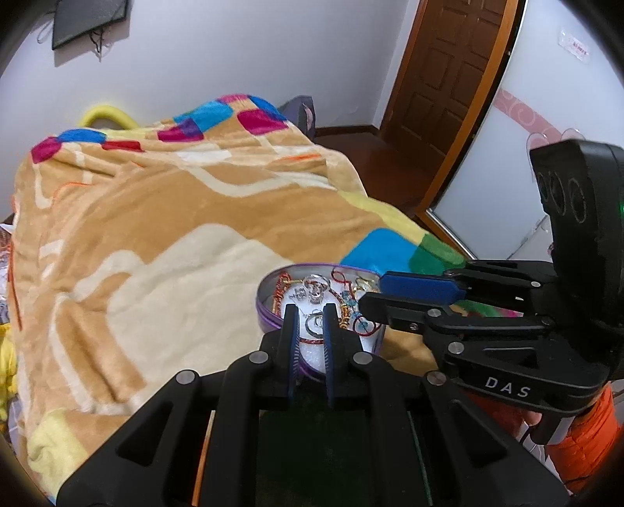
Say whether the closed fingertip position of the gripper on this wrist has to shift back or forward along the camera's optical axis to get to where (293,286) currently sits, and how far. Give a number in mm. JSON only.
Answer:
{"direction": "forward", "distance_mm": 61}

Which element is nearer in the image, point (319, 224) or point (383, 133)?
point (319, 224)

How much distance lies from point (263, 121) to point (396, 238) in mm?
475

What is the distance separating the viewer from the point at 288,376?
73mm

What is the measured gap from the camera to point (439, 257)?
269 mm

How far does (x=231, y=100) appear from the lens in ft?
1.754

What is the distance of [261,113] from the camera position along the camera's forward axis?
1.796 feet

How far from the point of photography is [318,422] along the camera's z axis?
0.438ft

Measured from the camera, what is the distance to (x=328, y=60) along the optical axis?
1198 millimetres

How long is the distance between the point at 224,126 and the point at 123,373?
57.0 centimetres

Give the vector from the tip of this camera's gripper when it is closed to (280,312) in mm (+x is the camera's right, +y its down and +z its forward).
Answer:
(-23, 11, 43)

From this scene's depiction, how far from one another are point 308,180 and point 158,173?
0.218 metres

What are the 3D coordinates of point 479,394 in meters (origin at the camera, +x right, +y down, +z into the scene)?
(0.063, 0.054, 0.062)

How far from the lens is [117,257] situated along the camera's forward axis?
0.580 feet

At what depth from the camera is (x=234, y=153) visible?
472 millimetres

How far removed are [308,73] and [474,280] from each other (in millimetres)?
1590

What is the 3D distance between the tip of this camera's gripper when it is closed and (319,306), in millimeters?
54

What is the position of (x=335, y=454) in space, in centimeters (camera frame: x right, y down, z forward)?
(1.6, 13.7, 11.7)

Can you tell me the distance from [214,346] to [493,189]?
1151 mm

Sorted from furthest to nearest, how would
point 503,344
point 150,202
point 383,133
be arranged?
point 383,133 → point 150,202 → point 503,344

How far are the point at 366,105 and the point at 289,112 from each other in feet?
2.924

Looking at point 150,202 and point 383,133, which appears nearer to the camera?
point 150,202

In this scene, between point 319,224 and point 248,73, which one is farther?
point 248,73

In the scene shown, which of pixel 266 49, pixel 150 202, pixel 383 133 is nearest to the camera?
pixel 150 202

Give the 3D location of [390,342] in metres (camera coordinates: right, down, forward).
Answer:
(0.064, 0.075, 0.181)

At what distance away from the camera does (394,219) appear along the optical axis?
298 millimetres

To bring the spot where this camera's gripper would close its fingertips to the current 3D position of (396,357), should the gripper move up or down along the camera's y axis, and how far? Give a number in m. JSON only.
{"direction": "down", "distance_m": 0.049}
